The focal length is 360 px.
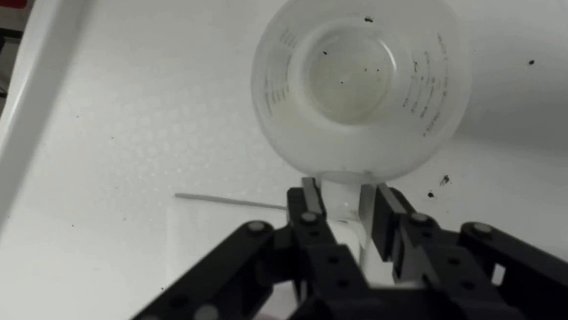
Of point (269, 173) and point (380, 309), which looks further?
point (269, 173)

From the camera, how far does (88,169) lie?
28.6 centimetres

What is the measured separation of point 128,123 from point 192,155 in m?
0.057

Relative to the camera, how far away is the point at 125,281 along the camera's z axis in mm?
302

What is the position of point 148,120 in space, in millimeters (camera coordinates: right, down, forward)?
(-102, -30, 265)

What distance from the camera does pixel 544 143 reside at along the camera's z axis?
0.697 feet

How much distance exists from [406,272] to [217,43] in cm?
19.2

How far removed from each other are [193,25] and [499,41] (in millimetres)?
190

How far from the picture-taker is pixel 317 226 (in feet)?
0.410

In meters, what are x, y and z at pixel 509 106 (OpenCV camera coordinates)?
(0.132, -0.031, 0.213)

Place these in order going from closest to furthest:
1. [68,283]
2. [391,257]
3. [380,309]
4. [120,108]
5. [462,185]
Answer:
1. [380,309]
2. [391,257]
3. [462,185]
4. [120,108]
5. [68,283]

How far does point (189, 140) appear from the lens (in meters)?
0.261

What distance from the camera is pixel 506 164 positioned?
0.219 meters

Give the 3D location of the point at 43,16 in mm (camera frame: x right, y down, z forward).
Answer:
(-177, -105, 259)

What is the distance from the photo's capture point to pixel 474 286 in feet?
0.298

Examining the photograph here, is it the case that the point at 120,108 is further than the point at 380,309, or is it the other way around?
the point at 120,108

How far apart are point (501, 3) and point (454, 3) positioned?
2.4 centimetres

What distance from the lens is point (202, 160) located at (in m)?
0.262

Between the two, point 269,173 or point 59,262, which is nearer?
point 269,173

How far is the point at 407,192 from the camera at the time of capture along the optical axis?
0.768 ft

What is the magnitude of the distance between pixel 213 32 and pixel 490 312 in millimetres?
223

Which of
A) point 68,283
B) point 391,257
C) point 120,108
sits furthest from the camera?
point 68,283

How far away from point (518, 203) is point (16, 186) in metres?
0.384
